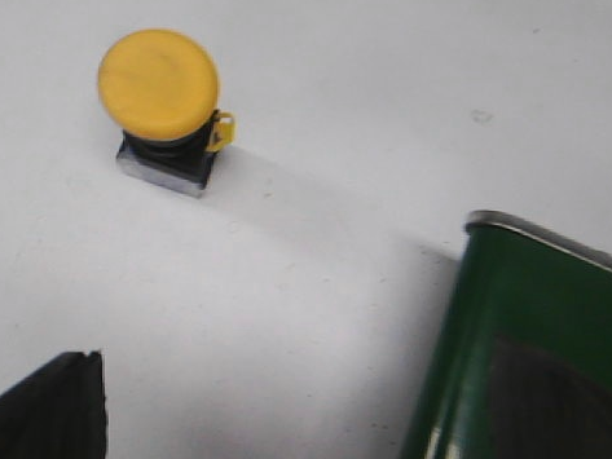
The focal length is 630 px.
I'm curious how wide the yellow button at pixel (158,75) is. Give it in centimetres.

Something like 3.7 cm.

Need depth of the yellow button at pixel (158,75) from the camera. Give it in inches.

It's 8.0 in away.

